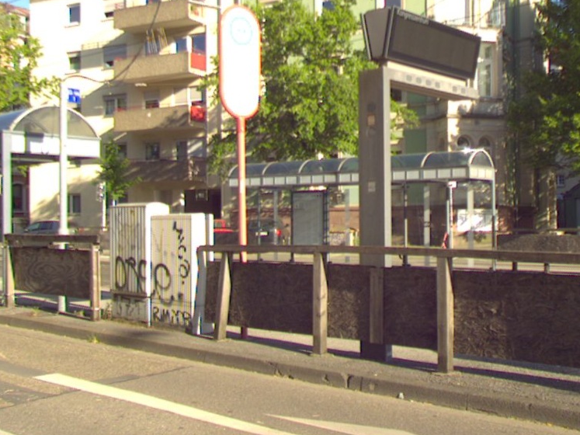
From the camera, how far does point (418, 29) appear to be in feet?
24.5

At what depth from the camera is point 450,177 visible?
18.6 metres

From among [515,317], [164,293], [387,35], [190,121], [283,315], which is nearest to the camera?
[515,317]

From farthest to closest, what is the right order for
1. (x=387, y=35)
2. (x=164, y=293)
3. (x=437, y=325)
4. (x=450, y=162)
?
(x=450, y=162) > (x=164, y=293) > (x=387, y=35) > (x=437, y=325)

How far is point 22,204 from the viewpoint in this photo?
62.0 meters

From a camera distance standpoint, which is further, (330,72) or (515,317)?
(330,72)

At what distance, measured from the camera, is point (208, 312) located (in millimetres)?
8734

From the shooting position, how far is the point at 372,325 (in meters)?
6.98

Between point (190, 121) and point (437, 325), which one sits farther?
point (190, 121)

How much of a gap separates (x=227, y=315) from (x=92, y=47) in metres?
40.4

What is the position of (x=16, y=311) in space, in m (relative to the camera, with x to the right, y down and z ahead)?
(-3.87, 1.31, 11.21)

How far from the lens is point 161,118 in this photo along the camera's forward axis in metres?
41.3

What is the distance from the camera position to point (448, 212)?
65.7ft

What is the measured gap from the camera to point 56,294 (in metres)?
10.6

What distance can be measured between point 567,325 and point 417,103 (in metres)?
30.8

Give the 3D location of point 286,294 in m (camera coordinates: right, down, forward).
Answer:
(-0.02, 0.75, 7.76)

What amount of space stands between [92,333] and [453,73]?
4.97 meters

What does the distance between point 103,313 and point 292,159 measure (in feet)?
75.0

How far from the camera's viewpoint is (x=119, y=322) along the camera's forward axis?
31.7 ft

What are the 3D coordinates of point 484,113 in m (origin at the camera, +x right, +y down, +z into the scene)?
(8.72, -4.52, 34.33)

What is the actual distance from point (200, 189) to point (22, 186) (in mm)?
26020

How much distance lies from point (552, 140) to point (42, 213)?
102ft

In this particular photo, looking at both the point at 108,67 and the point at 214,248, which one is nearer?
the point at 214,248
